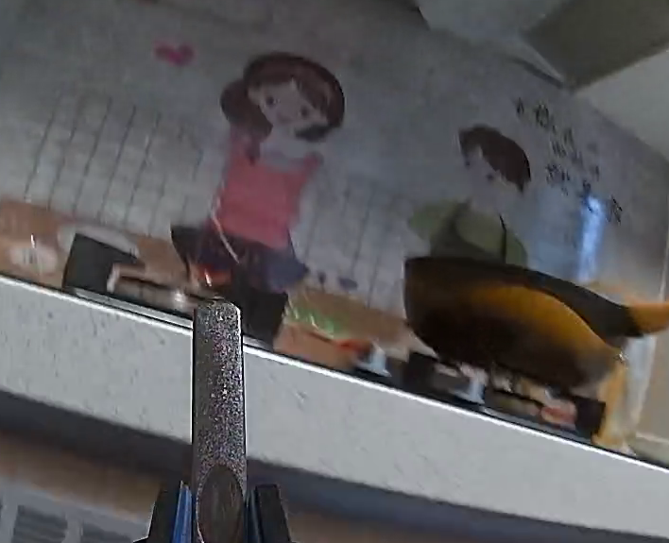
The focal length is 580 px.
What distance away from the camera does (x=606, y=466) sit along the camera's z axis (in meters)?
0.356

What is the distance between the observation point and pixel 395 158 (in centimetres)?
97.4

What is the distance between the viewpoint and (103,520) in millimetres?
271

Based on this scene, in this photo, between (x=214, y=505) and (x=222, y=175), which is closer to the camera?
(x=214, y=505)

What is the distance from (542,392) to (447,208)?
1.378 feet

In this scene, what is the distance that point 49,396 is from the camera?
0.246 meters

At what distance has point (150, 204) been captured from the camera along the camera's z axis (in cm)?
83.7

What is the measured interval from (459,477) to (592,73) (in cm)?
98.6

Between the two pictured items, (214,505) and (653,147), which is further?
(653,147)

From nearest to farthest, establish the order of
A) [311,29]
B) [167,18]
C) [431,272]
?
[431,272]
[167,18]
[311,29]

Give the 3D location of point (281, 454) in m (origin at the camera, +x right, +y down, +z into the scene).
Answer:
(-0.025, 0.092, 0.282)

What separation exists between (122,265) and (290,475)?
282 millimetres

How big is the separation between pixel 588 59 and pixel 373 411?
976 millimetres

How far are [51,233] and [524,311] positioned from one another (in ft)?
2.140

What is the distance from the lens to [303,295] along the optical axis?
906 millimetres

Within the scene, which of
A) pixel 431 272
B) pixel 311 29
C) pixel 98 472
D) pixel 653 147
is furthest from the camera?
pixel 653 147

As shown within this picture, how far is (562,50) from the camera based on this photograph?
1.001 meters

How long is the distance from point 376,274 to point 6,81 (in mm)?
670

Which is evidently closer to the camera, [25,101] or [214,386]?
[214,386]

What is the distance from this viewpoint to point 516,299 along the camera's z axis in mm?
590

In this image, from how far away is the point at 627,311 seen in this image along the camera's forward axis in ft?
1.921

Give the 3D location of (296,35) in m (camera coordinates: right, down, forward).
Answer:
(-0.050, -0.401, 0.932)

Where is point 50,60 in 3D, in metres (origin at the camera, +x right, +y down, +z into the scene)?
(-0.427, -0.348, 0.798)
